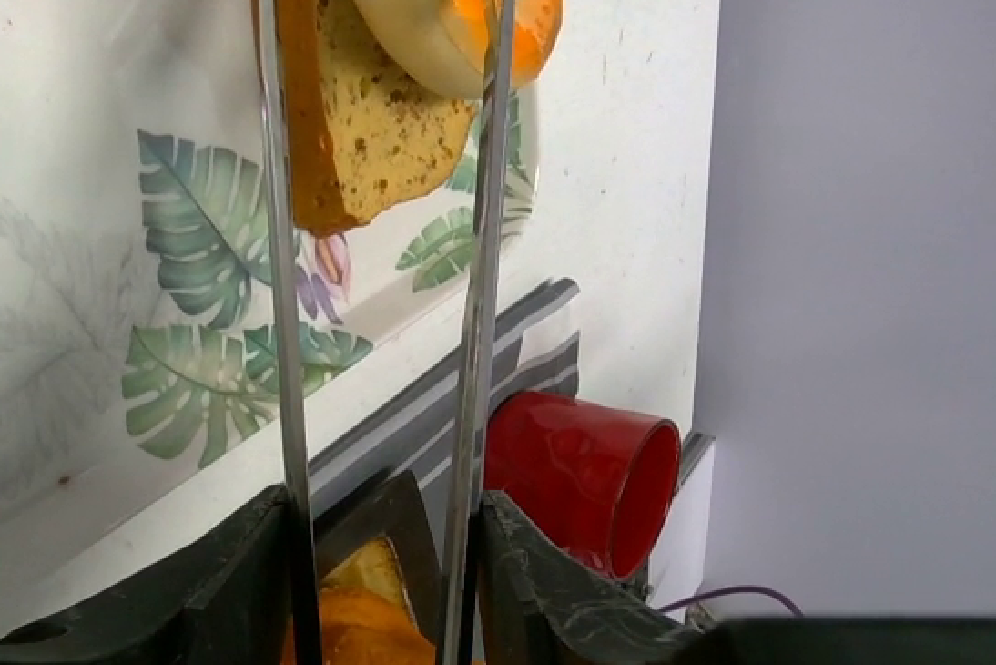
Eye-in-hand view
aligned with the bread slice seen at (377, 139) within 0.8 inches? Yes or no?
yes
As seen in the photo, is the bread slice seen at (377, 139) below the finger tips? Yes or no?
no
